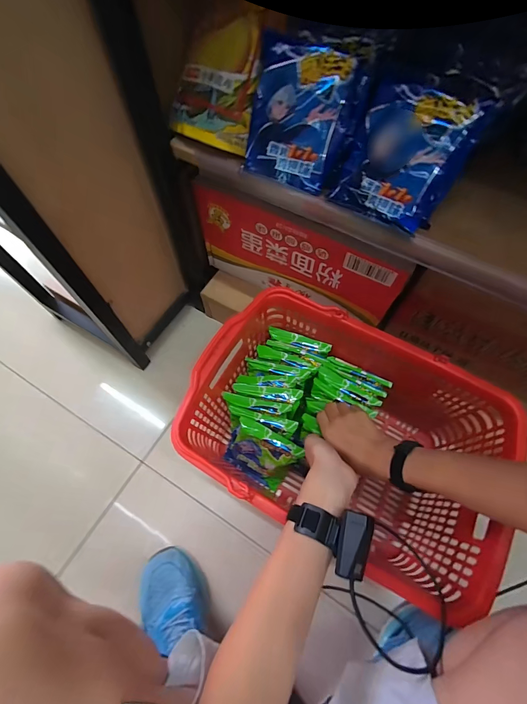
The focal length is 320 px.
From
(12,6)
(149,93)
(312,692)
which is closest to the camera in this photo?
(12,6)

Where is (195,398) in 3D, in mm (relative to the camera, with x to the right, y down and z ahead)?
(-108, 75, 515)

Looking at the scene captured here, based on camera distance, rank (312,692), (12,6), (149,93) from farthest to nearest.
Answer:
(312,692) > (149,93) > (12,6)

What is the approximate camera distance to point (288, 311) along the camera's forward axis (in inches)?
24.67

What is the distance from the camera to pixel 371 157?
40.1 centimetres

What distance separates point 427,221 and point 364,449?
32.9 centimetres

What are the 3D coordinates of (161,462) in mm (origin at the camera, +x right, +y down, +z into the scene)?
(-220, 237, 692)

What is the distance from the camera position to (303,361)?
2.094 feet

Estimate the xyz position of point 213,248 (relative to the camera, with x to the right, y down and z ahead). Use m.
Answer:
(-0.113, -0.237, 0.734)

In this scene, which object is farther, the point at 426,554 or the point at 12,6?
the point at 426,554

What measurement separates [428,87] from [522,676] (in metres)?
0.545

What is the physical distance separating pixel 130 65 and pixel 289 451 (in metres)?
0.572

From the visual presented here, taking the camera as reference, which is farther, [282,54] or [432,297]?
[432,297]

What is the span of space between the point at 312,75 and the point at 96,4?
9.31 inches

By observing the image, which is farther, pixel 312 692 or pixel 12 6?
pixel 312 692

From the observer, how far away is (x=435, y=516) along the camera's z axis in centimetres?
57.0

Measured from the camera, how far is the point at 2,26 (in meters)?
0.311

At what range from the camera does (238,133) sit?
1.454 ft

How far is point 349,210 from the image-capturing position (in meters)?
0.435

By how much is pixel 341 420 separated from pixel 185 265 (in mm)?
476

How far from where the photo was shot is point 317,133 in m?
0.399

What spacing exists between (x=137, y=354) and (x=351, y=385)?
45.6 centimetres

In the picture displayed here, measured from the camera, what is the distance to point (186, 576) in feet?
1.822
